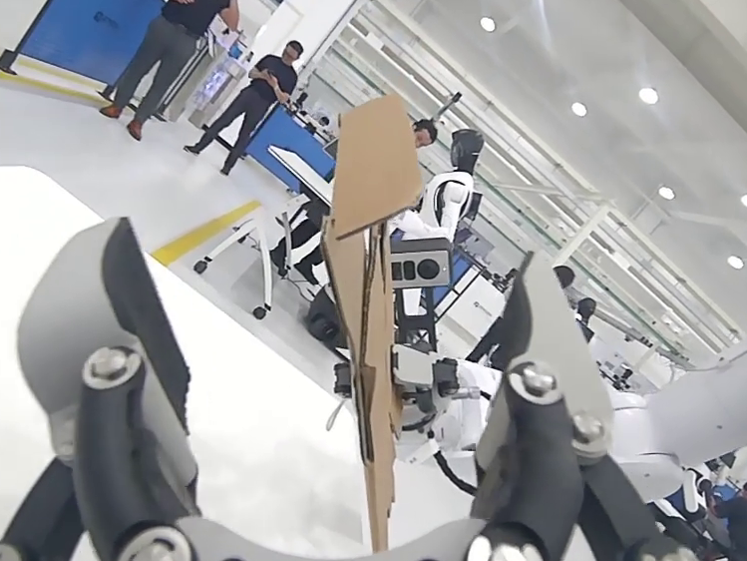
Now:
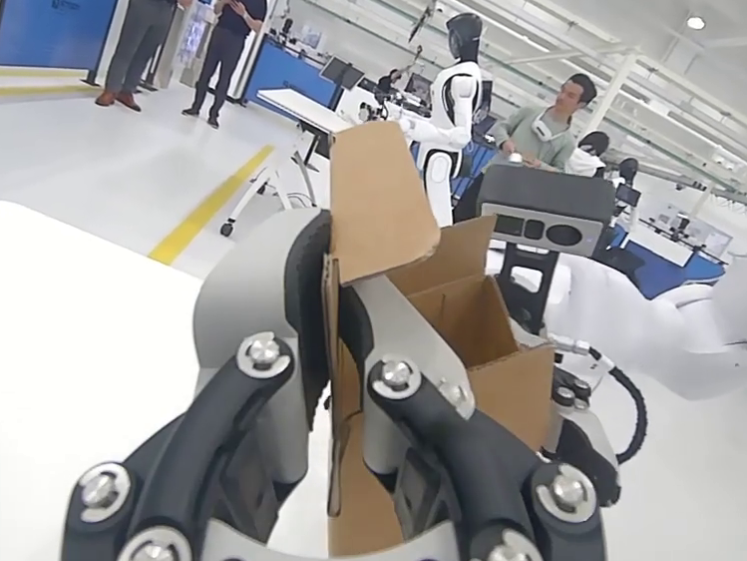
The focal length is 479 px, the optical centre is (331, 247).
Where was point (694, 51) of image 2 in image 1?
[661, 217]
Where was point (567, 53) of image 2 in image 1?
[548, 190]
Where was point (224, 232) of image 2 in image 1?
[198, 268]
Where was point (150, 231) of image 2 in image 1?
hidden
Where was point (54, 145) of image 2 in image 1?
[53, 142]
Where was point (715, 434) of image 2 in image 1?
out of view
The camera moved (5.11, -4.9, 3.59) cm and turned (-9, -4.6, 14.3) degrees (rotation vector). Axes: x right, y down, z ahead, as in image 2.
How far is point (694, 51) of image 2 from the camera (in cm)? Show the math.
In image 1: (661, 217)
Lens distortion: too large to triangulate
Depth by eye ~ 480.2 cm
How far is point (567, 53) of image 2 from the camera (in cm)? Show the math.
In image 1: (548, 190)
Lens distortion: small
Without the rotation = (548, 190) rotated by (9, 4.6, -14.3) degrees = (574, 46)
Disparity in x = 574 - 567 = 7 px, too small to triangulate
Depth by eye ~ 508.9 cm
